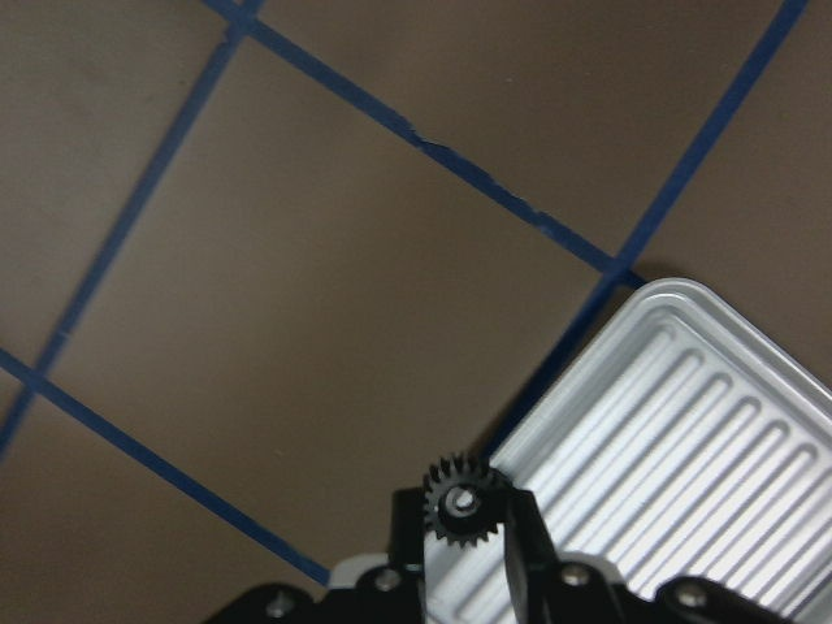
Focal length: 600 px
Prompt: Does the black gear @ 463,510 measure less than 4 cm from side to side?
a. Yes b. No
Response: a. Yes

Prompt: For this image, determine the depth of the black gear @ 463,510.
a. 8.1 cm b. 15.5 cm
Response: b. 15.5 cm

